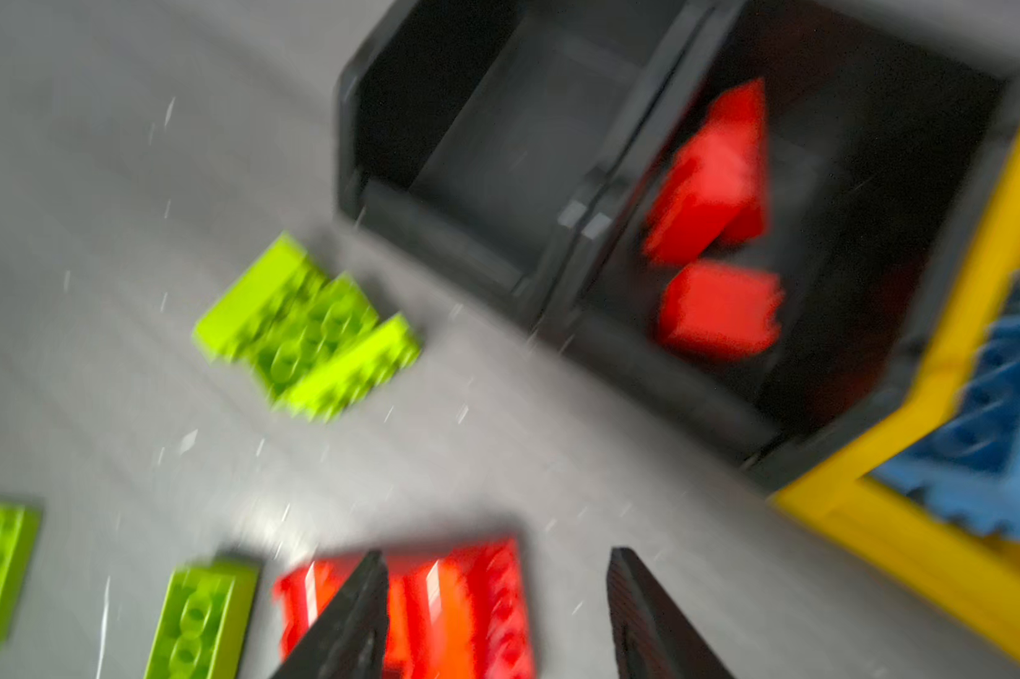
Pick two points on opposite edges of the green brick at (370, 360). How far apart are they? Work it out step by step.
True span ≈ 6.6 cm
Edges: (295, 412), (413, 332)
Apparent span = √((413 - 295)² + (412 - 332)²) = 143 px
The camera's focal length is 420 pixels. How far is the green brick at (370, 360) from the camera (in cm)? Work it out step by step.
Depth = focal length · true span / apparent span = 420 · 6.6 / 143 = 19.4 cm
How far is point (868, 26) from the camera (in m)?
0.17
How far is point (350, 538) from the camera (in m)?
0.21
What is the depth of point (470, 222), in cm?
24.0
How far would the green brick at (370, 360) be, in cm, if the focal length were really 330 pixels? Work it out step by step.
Depth = focal length · true span / apparent span = 330 · 6.6 / 143 = 15.2 cm
